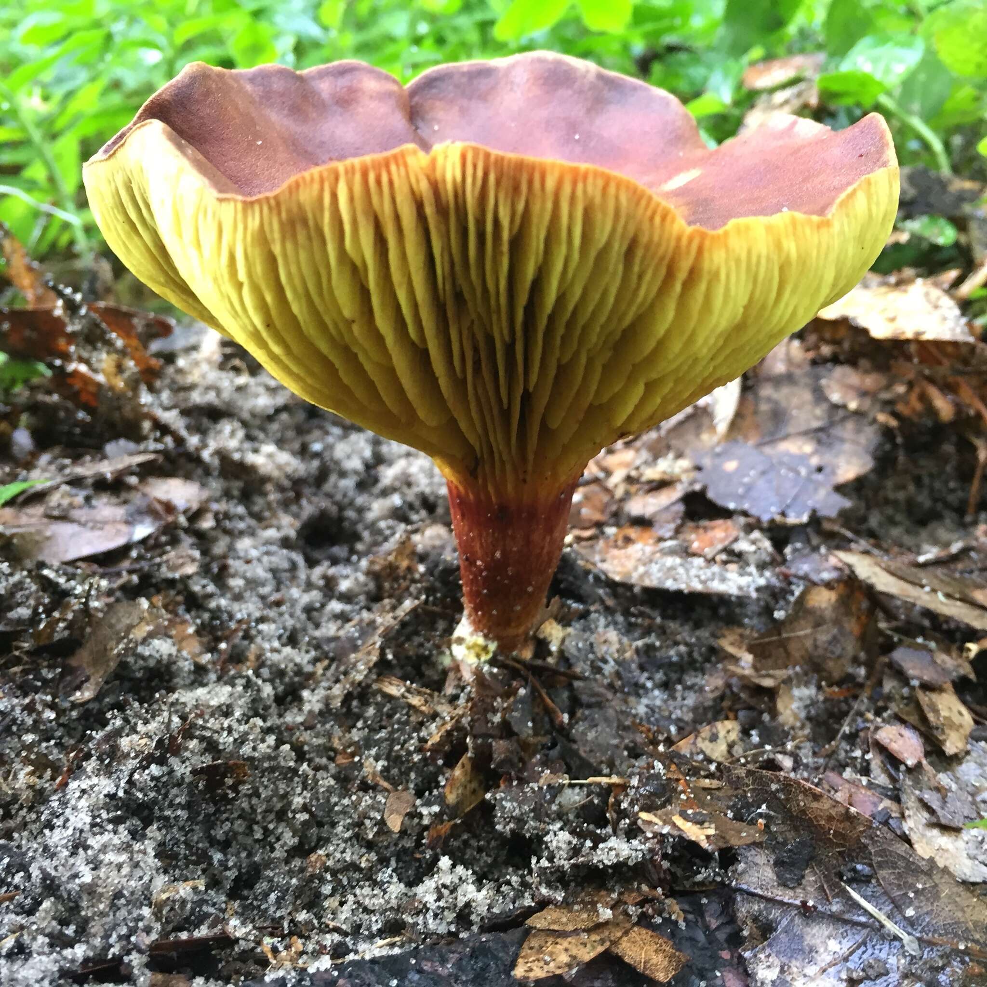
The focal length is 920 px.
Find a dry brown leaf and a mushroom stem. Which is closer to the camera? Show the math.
Dry brown leaf: pixel (901, 312), depth: about 14.0 cm
Mushroom stem: pixel (507, 557), depth: about 10.0 cm
Comparison: 10.0 < 14.0
Closer to the camera: mushroom stem
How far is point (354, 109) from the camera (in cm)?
10.8
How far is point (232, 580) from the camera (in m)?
0.113
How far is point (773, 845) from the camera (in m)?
0.085
